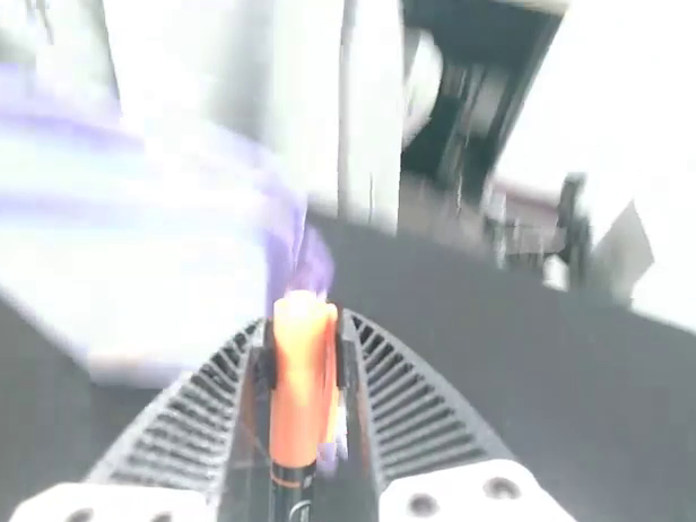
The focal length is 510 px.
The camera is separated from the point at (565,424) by thirty-two centimetres.
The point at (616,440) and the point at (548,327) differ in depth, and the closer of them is the point at (616,440).
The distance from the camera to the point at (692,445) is thirty-three centimetres.
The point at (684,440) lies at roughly thirty-three centimetres from the camera.
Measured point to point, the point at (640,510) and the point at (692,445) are seven centimetres apart.
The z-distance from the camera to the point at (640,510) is twenty-nine centimetres.
